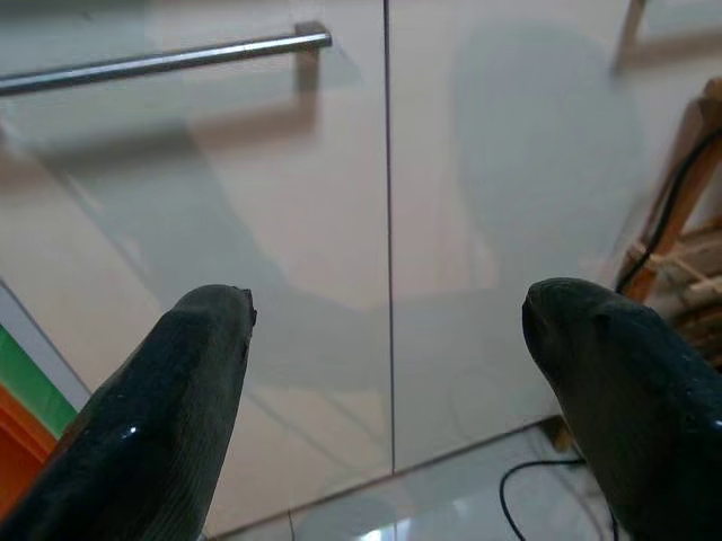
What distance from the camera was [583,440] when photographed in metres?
0.080

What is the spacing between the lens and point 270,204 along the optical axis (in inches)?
13.20

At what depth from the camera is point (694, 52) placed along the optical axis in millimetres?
358

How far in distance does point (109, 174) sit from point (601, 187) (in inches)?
16.10

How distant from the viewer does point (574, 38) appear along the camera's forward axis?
0.324m

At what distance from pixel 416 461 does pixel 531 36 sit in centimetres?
57.7

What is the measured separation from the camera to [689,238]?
46.5 centimetres

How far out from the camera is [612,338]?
2.80 inches

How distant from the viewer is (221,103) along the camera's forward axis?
27.9cm

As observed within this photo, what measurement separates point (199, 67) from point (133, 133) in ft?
0.215

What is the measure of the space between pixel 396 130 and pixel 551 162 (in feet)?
0.495

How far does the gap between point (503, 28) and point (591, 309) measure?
11.28 inches

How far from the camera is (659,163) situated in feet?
1.388

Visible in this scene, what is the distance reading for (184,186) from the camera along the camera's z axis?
0.308 m

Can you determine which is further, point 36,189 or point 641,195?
point 641,195

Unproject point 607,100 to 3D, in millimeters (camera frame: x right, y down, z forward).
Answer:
(201, -131, 365)

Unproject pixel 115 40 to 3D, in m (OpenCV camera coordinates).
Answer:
(-0.129, -0.118, 0.239)

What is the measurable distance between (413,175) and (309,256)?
107mm

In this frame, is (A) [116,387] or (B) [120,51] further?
(B) [120,51]

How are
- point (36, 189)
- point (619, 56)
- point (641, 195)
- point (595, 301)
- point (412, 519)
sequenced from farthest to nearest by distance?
point (412, 519), point (641, 195), point (619, 56), point (36, 189), point (595, 301)

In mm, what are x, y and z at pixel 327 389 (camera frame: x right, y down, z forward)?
(-35, 139, 494)

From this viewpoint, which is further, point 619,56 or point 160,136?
point 619,56

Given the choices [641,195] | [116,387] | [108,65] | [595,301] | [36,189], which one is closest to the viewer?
[116,387]
